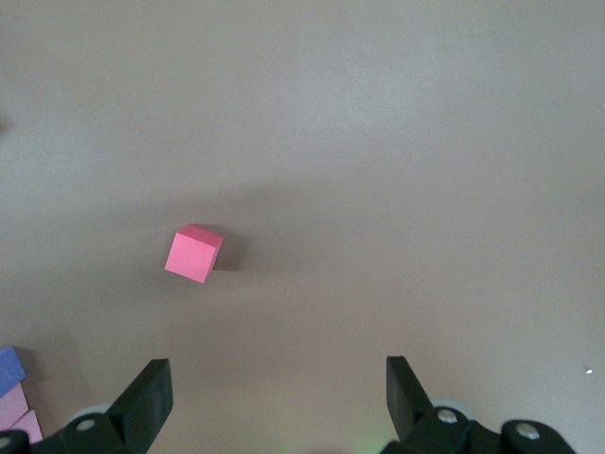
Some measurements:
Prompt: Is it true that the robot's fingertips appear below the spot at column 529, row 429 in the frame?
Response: No.

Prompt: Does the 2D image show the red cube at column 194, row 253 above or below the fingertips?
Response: Above.

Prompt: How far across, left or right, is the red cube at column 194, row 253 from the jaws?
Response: Left 14.3 centimeters.

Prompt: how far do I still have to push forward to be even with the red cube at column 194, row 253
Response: Around 35.6 centimeters.

